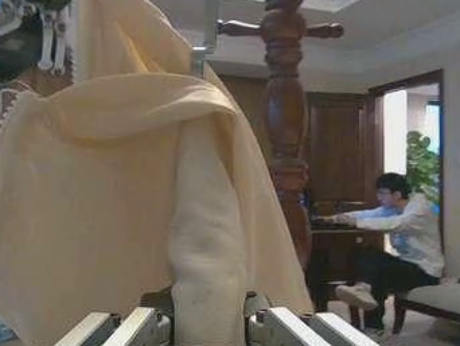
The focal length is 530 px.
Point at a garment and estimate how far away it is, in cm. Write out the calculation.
Position in the image: (413, 229)
Endpoints: (392, 247), (427, 200)
Apparent size = sqrt((427 - 392)**2 + (247 - 200)**2) = 59 px
Real size ~ 41.3 cm
Distance from the camera = focal length * real size / apparent size = 530 * 41.3 / 59 = 371.0 cm
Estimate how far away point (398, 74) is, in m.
4.976
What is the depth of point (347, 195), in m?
5.185
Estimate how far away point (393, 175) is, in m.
3.769
